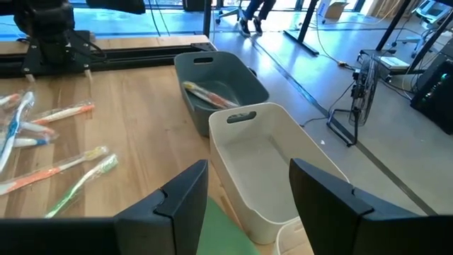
Whether the toothbrush near (109, 162) is to the gripper's right. Yes or no?
No.
how far is the green cloth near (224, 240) away from the gripper tips
Use millimeters. Reply in plain English.
My estimate: 208 mm.
Would the toothbrush near (109, 162) remain out ahead of the end effector after it moves 100 mm forward? Yes or no?
Yes.
